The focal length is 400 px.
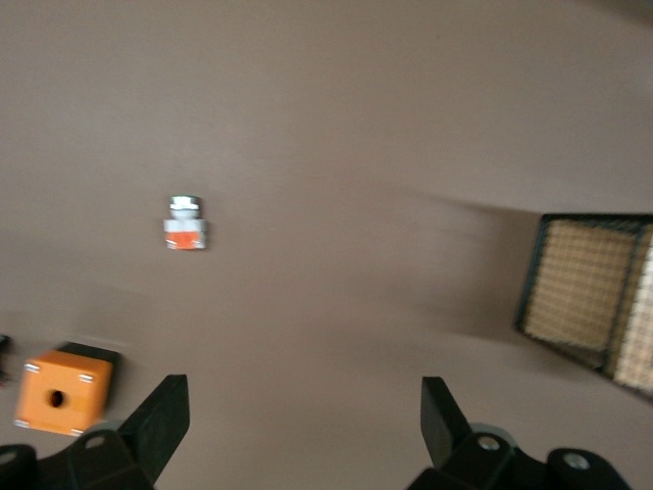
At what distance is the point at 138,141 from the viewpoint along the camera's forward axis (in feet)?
1.543

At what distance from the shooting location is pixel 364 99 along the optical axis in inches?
19.01

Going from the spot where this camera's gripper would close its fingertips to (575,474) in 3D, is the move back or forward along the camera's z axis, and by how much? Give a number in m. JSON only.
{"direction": "back", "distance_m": 0.073}

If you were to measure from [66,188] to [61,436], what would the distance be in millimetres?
314

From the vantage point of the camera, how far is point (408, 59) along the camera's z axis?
482 millimetres

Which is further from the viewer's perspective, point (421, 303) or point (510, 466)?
point (421, 303)

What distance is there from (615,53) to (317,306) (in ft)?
1.626

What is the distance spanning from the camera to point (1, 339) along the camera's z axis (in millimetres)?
475

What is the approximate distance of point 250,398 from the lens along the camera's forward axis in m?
0.510

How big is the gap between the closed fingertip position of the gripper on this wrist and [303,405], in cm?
38.0

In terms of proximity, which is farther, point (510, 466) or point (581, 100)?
point (581, 100)

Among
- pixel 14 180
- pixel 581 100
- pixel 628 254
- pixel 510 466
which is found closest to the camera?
pixel 510 466

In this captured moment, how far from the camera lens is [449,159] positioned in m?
0.497

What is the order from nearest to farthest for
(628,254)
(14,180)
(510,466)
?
(510,466)
(628,254)
(14,180)

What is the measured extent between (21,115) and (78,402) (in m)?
0.337

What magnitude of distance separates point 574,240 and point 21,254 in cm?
66.1

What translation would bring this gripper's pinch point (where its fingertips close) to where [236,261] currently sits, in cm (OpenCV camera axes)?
(-10.6, -4.7, 32.8)

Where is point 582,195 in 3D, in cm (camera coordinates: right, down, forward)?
(32.9, -7.0, 51.2)

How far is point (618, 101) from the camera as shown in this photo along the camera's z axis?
0.504m

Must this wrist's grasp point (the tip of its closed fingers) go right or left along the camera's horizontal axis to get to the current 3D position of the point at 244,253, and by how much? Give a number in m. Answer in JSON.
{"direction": "left", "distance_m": 0.096}

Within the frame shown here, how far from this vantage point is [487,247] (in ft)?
1.675

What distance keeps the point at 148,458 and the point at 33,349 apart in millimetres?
487

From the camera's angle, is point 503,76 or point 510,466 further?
point 503,76

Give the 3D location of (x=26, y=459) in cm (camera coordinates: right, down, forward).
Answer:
(-7.5, 5.2, 9.7)

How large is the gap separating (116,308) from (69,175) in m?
0.170

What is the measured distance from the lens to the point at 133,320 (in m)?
0.491

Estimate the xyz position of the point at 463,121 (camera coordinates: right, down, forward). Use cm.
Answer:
(16.8, -16.0, 49.3)
